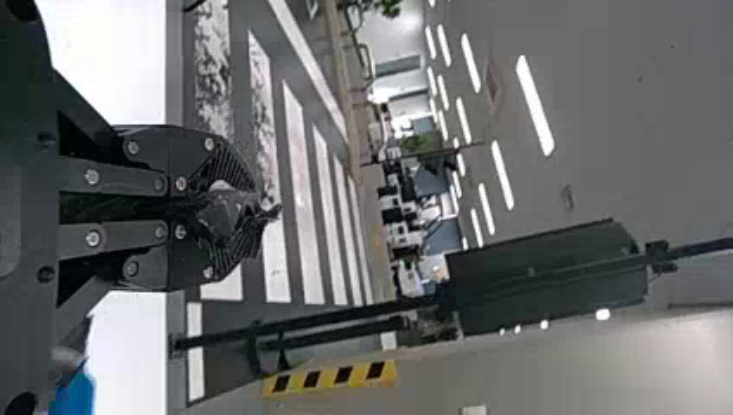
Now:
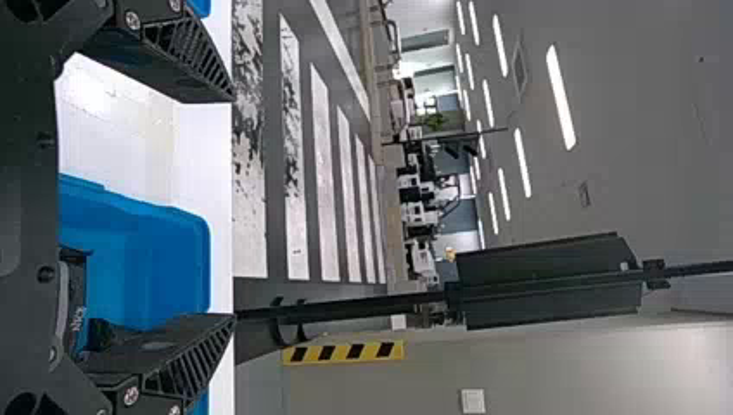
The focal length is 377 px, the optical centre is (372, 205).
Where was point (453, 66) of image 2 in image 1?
[427, 90]
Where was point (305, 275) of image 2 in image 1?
[285, 298]
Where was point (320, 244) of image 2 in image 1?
[301, 265]
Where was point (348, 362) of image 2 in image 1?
[336, 387]
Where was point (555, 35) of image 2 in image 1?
[524, 48]
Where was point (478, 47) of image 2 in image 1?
[449, 68]
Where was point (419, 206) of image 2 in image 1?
[402, 226]
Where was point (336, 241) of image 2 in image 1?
[318, 262]
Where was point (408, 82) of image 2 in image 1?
[384, 106]
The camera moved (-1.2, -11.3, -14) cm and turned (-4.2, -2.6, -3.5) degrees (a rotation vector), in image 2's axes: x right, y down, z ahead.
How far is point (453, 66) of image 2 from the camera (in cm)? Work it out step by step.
In image 1: (427, 90)
Lens distortion: small
With the camera's turn undone = (427, 90) rotated by (4.2, 2.6, 3.5) degrees = (454, 62)
Parallax in y = 62 − 66 = -4 px, too small to triangulate
Depth by eye ≈ 816.7 cm
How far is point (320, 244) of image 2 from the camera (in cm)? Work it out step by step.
In image 1: (301, 265)
Lens distortion: small
With the camera's turn undone = (301, 265) rotated by (4.2, 2.6, 3.5) degrees = (316, 233)
Parallax in y = 233 − 244 = -11 px
Pixels from centre = 233 − 205 = 28 px
Depth = (focal length × move down − pixels from centre × move ahead) ÷ parallax = (377 × (-11.3) − 28 × (-14)) ÷ (-11) = (-4260.1 − (-392)) ÷ (-11) = -3868.1 ÷ (-11) = 351.6 cm
